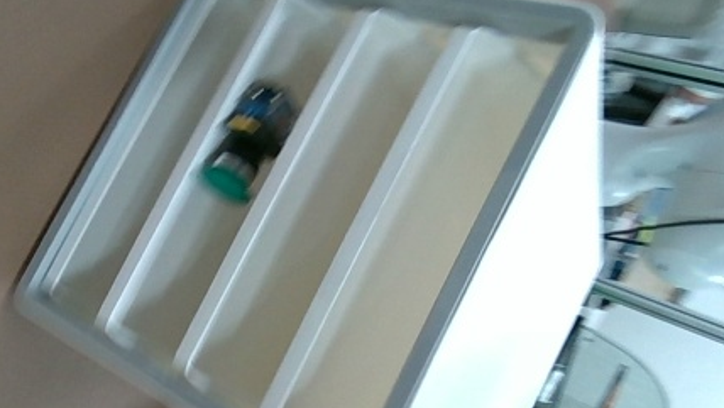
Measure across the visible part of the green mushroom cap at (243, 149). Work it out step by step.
Actual size ≈ 8.1 cm
Endpoints: (216, 191), (283, 89)
Apparent size = sqrt((283 - 216)^2 + (191 - 89)^2) = 122 px
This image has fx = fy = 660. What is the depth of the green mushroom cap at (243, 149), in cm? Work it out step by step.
Distance = focal length * actual size / apparent size = 660 * 8.1 / 122 = 43.8 cm
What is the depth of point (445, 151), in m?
0.370
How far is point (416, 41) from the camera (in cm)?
40.8
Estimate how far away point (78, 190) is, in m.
0.458
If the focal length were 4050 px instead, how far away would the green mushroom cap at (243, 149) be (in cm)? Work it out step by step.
Distance = focal length * actual size / apparent size = 4050 * 8.1 / 122 = 268.9 cm
